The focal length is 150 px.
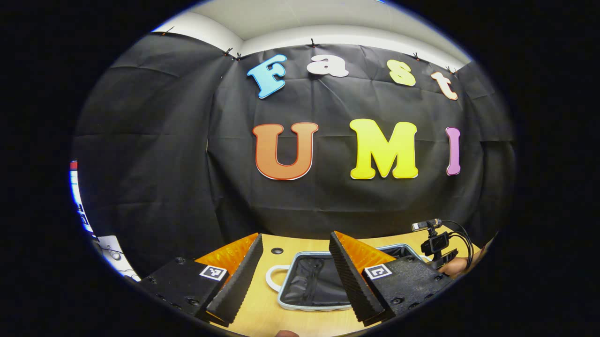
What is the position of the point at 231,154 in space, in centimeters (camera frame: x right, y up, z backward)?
(-32.3, 8.8, -65.3)

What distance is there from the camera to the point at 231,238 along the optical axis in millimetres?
692

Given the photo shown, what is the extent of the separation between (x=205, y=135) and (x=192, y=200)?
368mm

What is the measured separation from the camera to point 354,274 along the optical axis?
0.066 m

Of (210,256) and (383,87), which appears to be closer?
(210,256)

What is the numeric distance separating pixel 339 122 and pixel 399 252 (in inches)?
26.46

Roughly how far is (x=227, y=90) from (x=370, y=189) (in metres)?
0.926

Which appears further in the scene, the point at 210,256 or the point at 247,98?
the point at 247,98

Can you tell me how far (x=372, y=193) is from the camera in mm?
579

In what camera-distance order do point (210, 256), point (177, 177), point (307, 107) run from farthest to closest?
point (307, 107) → point (177, 177) → point (210, 256)

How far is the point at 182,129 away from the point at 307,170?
61.6cm

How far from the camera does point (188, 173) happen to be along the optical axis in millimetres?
538

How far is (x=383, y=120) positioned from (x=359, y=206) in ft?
1.483

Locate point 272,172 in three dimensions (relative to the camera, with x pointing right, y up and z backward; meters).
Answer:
(-0.120, -0.013, -0.655)

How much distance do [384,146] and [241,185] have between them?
67.9 centimetres

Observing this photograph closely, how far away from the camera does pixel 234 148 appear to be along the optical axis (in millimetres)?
654

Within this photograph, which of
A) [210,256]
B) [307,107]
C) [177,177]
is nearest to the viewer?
[210,256]

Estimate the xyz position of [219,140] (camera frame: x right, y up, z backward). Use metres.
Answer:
(-0.392, 0.170, -0.646)

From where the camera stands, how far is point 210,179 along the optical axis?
25.54 inches

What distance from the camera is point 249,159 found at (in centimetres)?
66.7

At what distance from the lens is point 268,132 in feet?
2.151

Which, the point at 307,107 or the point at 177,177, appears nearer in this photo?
the point at 177,177

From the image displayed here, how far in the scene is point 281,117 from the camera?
2.137 feet
